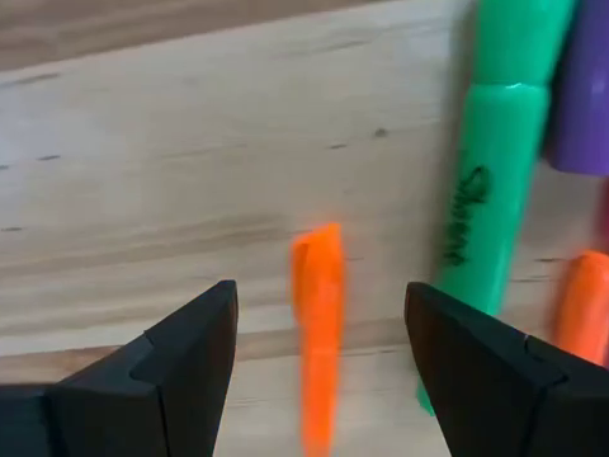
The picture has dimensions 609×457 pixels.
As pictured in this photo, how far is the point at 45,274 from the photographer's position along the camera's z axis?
0.131 metres

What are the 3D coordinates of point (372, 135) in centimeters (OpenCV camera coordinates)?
(1.8, -2.6, 11.3)

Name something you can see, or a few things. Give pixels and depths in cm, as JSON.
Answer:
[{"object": "lone orange marker", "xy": [317, 323], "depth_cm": 11.6}]

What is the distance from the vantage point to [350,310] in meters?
0.135

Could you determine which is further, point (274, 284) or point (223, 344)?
point (274, 284)

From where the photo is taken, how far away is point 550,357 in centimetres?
6.9

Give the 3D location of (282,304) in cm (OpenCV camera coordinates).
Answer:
(-0.7, 2.5, 13.5)

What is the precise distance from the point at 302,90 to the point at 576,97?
6.5cm

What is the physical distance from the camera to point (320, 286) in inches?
4.50

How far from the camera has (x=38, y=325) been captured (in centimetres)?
13.9

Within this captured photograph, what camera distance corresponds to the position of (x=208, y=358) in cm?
7.8

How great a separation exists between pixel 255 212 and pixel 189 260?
27mm

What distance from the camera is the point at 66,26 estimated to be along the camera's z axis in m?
0.103

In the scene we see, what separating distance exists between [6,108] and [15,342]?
8.3 centimetres

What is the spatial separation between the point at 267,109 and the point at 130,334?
0.090m

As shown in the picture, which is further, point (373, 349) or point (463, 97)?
point (373, 349)

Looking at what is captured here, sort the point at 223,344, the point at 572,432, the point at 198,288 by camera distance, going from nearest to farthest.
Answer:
the point at 572,432 < the point at 223,344 < the point at 198,288

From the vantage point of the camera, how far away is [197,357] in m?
0.072
